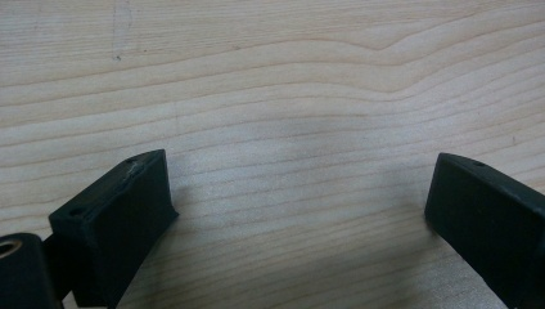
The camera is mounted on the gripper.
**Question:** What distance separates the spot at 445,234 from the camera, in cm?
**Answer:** The spot at 445,234 sits about 8.8 cm away.

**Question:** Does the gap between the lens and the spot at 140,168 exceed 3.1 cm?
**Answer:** Yep.

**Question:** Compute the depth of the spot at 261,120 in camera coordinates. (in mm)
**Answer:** Maybe 114 mm.

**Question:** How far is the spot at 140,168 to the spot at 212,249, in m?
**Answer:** It's about 0.037 m.

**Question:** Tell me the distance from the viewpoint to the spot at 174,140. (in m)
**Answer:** 0.110 m, roughly.

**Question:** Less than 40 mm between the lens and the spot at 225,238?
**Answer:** Nope.

